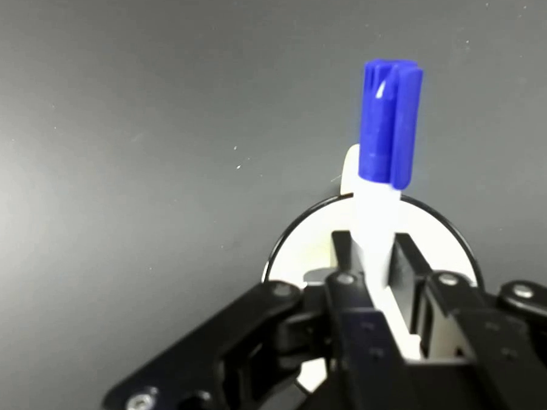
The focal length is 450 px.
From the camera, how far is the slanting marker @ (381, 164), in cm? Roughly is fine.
around 14 cm

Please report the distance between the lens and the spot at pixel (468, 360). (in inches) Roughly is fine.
around 4 in

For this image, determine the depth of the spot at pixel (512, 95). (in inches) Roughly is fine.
around 11 in

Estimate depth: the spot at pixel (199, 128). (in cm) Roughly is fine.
around 29 cm

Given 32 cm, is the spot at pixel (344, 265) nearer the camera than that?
yes

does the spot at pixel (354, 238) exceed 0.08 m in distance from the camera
yes

